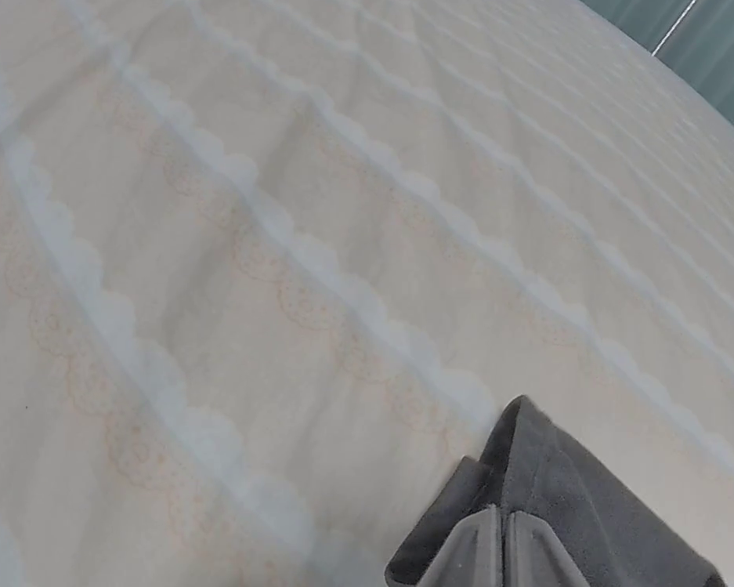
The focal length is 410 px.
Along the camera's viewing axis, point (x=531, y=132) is 29 centimetres out.
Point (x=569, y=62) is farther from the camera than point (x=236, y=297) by 29 centimetres.
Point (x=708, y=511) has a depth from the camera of 14 centimetres.
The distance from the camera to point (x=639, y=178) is 31 centimetres.
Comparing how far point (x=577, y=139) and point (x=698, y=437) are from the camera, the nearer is point (x=698, y=437).
